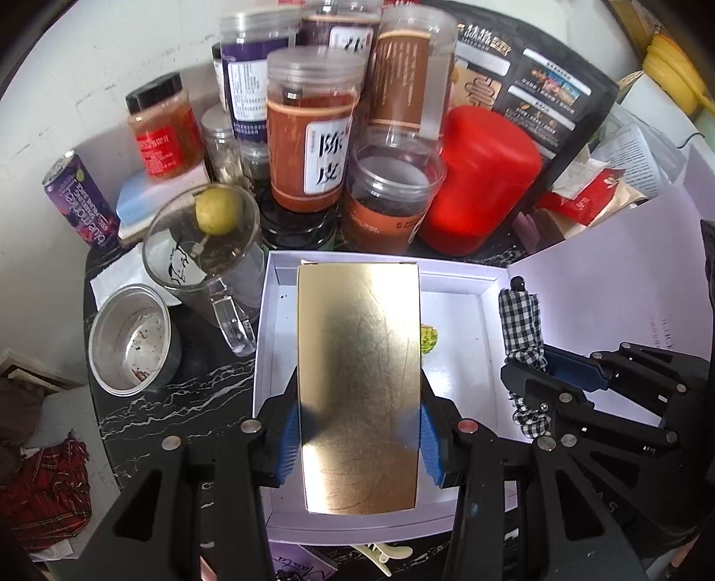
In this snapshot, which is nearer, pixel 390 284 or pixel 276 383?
pixel 390 284

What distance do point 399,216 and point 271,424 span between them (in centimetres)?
19.1

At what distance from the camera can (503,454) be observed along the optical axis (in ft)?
0.217

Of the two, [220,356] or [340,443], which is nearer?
[340,443]

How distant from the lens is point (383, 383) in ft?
0.310

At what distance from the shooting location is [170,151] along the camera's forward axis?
19.1cm

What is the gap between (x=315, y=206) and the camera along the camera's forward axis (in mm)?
200

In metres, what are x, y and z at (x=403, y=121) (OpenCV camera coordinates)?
(0.032, -0.124, 0.156)

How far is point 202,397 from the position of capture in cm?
21.0

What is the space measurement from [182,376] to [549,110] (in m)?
0.471

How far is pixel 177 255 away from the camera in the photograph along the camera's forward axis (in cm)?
18.7

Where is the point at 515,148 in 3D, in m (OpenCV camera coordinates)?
(0.134, -0.130, 0.177)

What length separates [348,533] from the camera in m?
0.148

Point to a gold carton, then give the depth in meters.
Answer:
[359, 384], 0.093 meters

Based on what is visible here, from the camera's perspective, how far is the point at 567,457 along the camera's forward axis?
0.053m

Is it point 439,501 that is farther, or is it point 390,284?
point 439,501

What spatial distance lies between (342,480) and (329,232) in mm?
188

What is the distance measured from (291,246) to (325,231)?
3.0 centimetres
